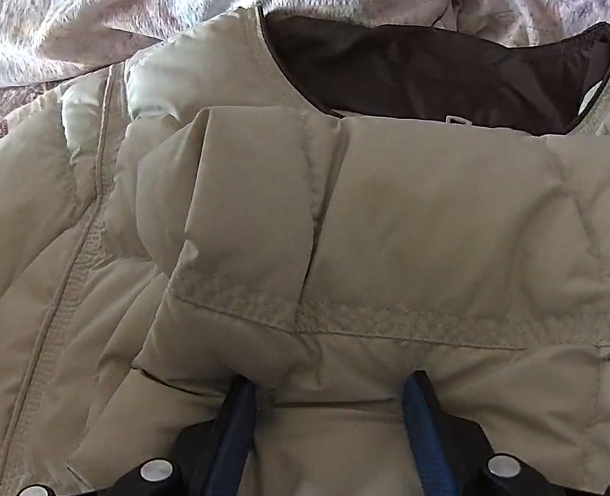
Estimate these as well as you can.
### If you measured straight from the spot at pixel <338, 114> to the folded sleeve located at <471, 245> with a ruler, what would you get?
3.7 inches

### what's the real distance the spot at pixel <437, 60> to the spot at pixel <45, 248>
7.9 inches

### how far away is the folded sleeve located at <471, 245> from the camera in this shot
4.5 inches

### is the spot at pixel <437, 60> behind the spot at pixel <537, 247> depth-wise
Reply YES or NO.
YES

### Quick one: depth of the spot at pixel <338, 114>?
7.2 inches

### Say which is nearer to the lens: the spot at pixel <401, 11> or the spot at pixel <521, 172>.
the spot at pixel <521, 172>

